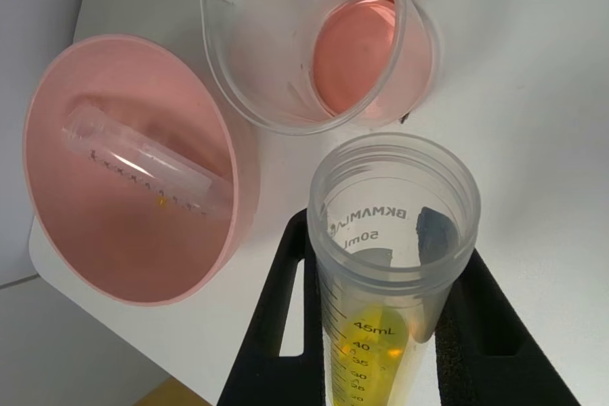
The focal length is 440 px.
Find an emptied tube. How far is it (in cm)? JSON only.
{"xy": [144, 169], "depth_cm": 26.9}
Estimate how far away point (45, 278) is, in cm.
39.1
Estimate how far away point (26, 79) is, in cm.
30.8
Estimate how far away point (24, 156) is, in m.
0.26
